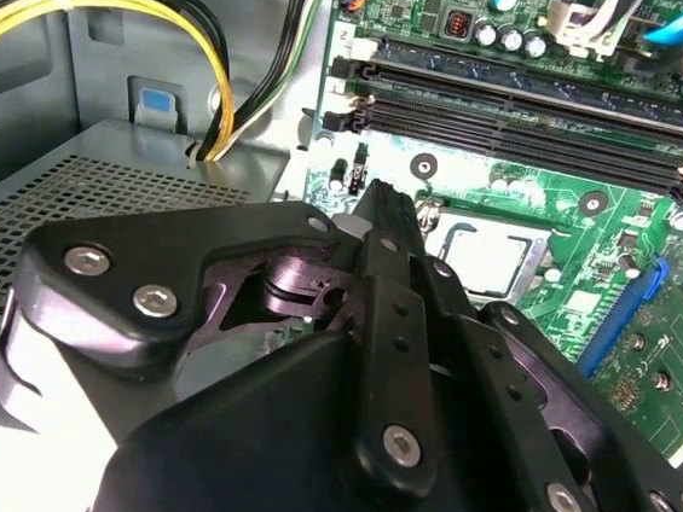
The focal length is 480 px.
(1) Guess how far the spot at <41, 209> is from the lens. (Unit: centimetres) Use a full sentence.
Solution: Seen from the camera, the spot at <41, 209> lies at a depth of 15.2 centimetres.
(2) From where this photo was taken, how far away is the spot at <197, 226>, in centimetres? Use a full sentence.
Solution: Along the camera's viewing axis, the spot at <197, 226> is 9.1 centimetres out.
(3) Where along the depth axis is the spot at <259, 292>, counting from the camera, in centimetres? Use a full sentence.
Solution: From the lens, the spot at <259, 292> is about 11.3 centimetres away.
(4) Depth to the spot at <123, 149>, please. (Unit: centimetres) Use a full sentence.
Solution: The estimated depth of the spot at <123, 149> from the camera is 19.4 centimetres.
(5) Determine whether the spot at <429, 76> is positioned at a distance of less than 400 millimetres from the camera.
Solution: Yep.
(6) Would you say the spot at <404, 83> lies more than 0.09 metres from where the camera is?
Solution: Yep.
